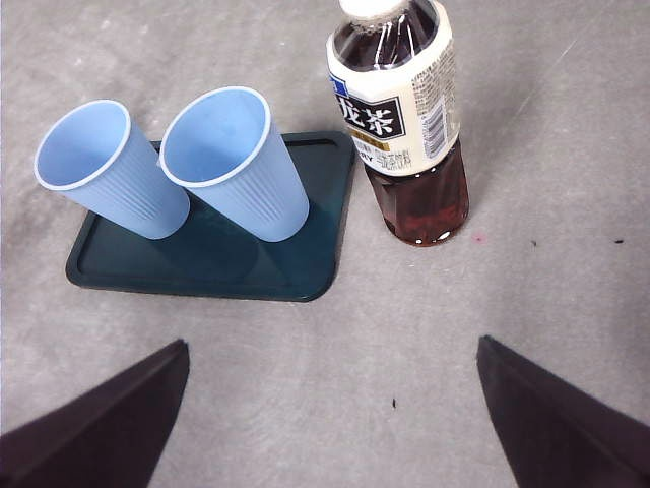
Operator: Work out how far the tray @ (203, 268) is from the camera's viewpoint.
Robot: 39.3cm
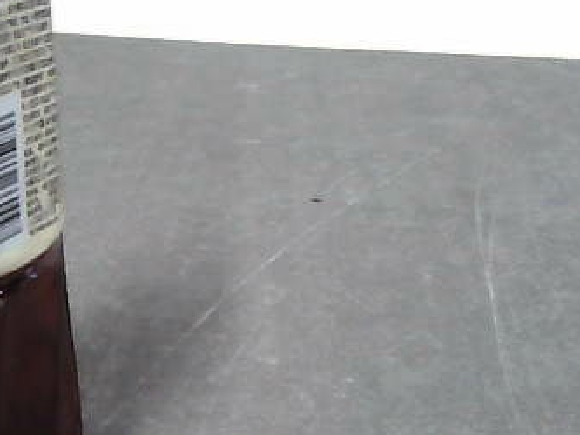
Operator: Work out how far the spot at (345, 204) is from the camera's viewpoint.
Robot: 45.4cm
